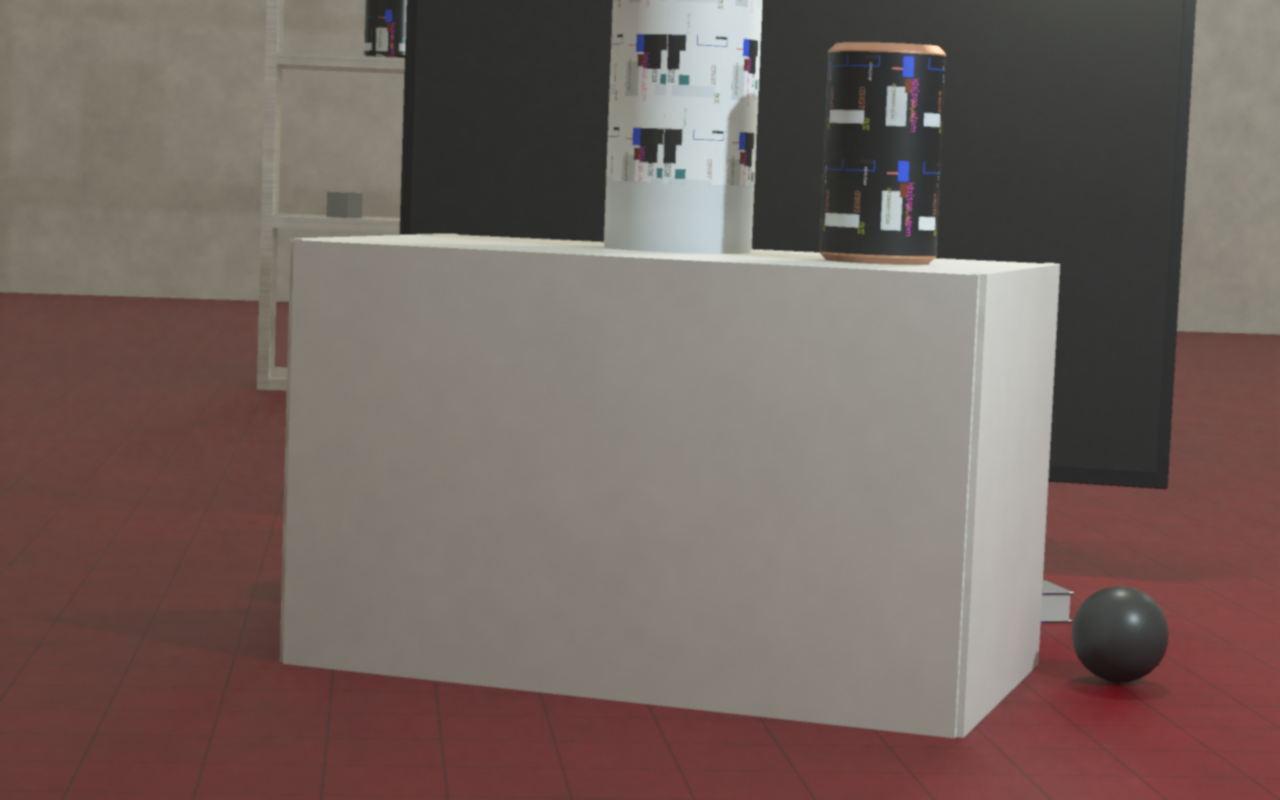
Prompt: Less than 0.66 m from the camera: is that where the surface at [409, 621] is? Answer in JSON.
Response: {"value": false}

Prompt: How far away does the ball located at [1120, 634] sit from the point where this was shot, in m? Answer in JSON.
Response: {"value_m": 1.47}

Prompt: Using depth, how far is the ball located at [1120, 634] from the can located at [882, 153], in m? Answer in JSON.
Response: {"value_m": 0.32}

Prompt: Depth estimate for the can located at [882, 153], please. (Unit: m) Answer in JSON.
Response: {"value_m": 1.40}

